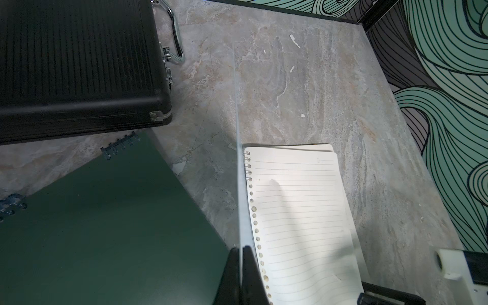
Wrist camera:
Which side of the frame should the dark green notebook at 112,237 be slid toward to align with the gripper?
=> right
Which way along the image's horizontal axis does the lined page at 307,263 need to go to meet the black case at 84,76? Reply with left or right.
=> left
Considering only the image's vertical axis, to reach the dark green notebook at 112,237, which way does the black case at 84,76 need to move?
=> down
